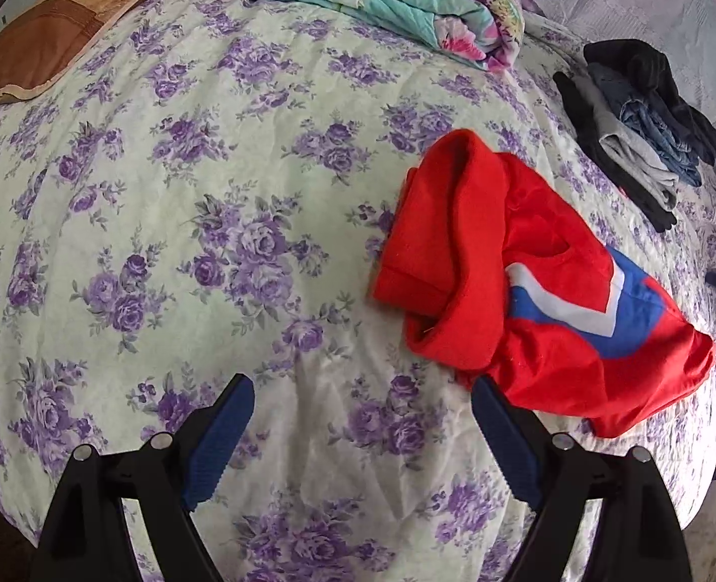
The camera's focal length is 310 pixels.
Input: Which has the lower depth value, point [246, 92] or point [112, 281]? Answer in JSON.
Output: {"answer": "point [112, 281]"}
Input: Which has the lower depth value, point [105, 373] or point [136, 274]? Answer in JSON.
Output: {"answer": "point [105, 373]"}
Input: what is distance of point [235, 357] to the camera
[centimeters] Answer in JSON.
Output: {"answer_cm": 13.9}
Input: How far away does point [275, 525] sit from the point where this was shot (centimeters)? Answer in JSON.
Output: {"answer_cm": 11.4}
Input: Point [104, 195] is how far from the camera (centimeters)? Answer in JSON.
Output: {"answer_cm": 13.1}
Input: Estimate the true distance between point [136, 274] and point [246, 92]. [centimeters] Answer in JSON.
Output: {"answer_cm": 14.8}
